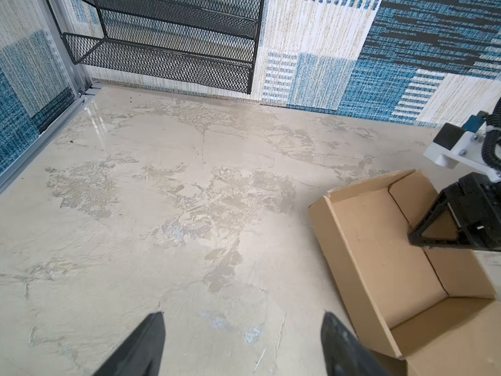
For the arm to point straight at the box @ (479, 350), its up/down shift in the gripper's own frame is 12.9 centimetres down.
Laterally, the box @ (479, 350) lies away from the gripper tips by 22.6 centimetres to the right.
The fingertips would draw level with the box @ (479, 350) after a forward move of 6.5 centimetres.
